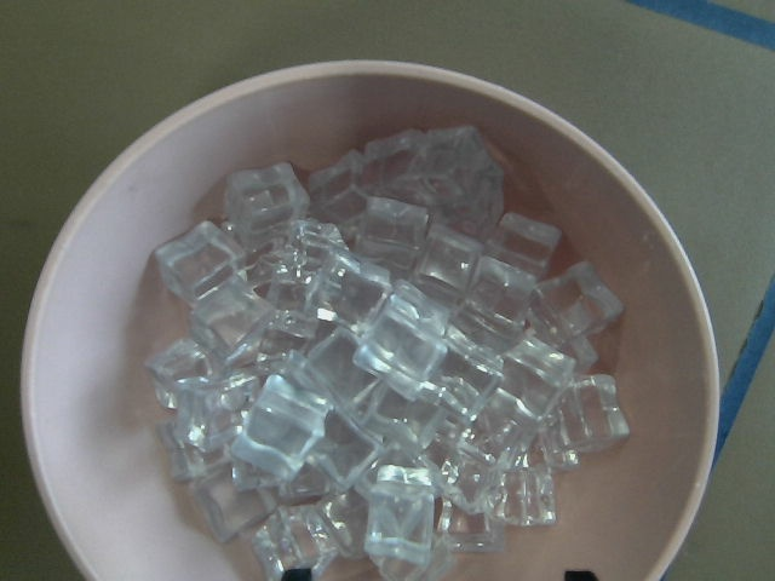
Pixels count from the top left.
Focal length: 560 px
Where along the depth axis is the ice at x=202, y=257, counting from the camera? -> 20.3 cm
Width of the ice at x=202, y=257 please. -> 2.9 cm
